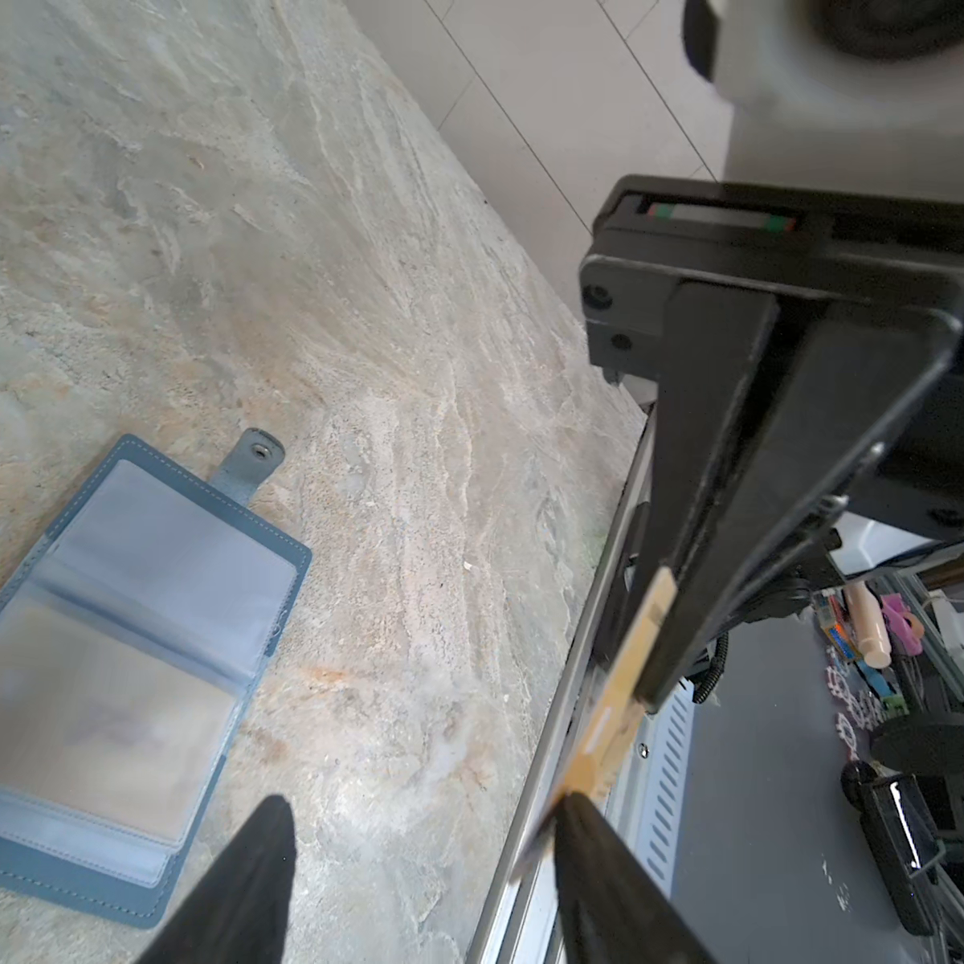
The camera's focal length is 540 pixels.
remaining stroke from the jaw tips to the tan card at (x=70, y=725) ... 8 centimetres
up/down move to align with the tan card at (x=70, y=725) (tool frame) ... down 6 centimetres
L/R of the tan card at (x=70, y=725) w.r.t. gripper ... left
